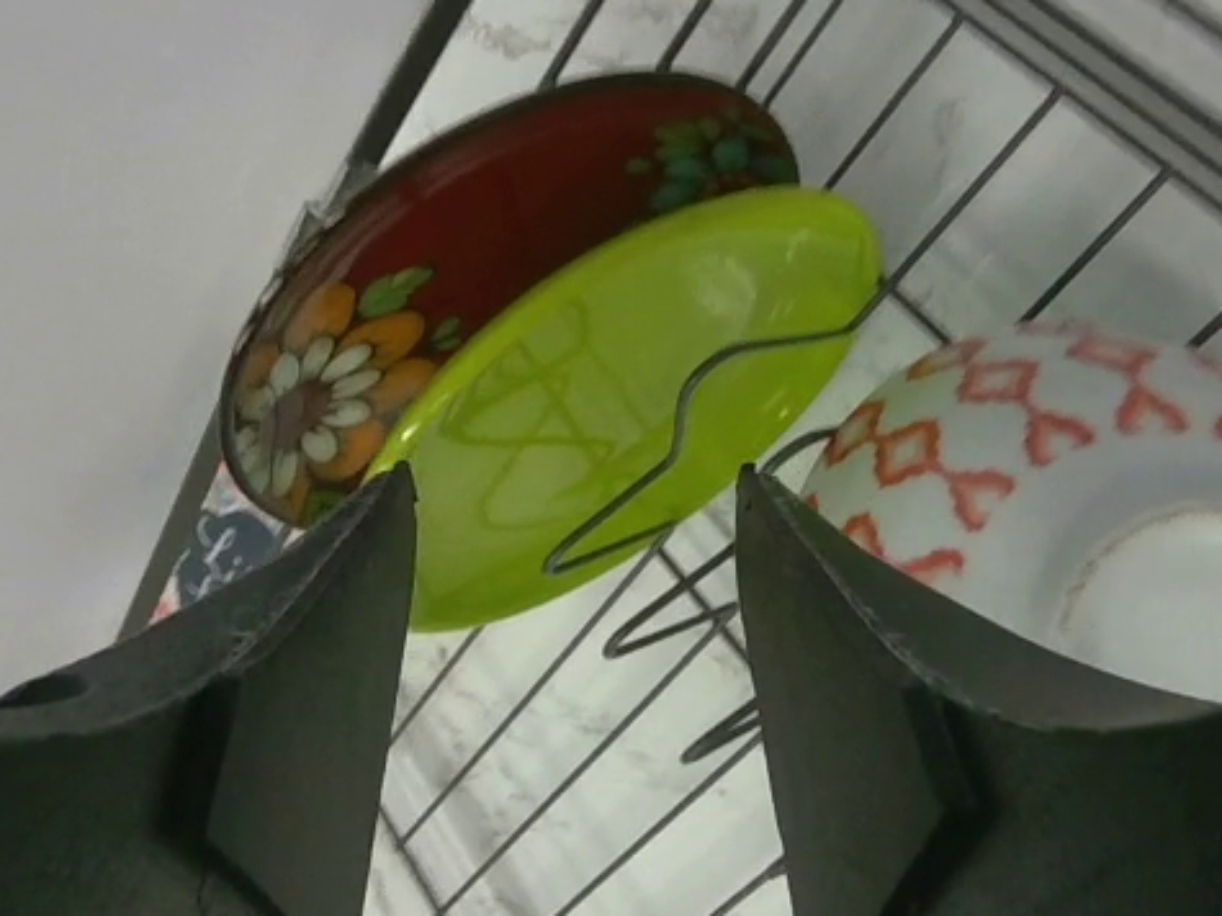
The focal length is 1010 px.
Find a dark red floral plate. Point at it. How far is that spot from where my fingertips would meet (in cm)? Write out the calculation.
Where the fingertips would meet: at (573, 493), depth ≈ 14.9 cm
Dark red floral plate: at (484, 209), depth ≈ 22.1 cm
Ahead = object depth - fingertip depth = 22.1 - 14.9 = 7.2 cm
Right of the fingertips ≈ -2.0 cm
Down from the fingertips ≈ -5.2 cm
Straight-line distance = sqrt(ahead^2 + right^2 + down^2) = sqrt(7.2^2 + (-2.0)^2 + (-5.2)^2) = 9.1 cm
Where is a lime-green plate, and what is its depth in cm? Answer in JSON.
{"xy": [554, 407], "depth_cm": 21.2}
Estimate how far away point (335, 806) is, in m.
0.099
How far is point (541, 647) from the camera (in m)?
0.375
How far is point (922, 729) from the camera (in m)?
0.067
